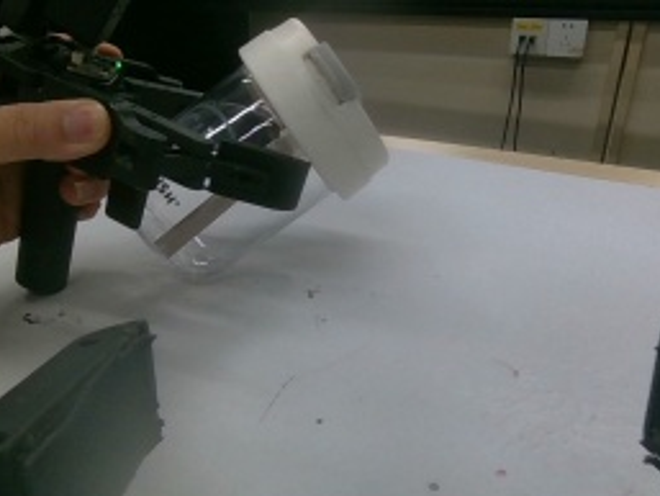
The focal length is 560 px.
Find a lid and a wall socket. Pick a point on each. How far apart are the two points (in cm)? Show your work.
Lid: at (304, 83), depth: about 23.3 cm
Wall socket: at (558, 34), depth: about 131.6 cm
Offset in the image plane: about 75.4 cm
Depth offset = 131.6 - 23.3 = 108.3 cm
Total distance = sqrt(offset in the image plane^2 + depth offset^2) = sqrt(75.4^2 + 108.3^2) = 132.0 cm
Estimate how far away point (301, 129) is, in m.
0.233
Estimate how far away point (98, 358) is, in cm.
7.7
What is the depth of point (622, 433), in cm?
18.5
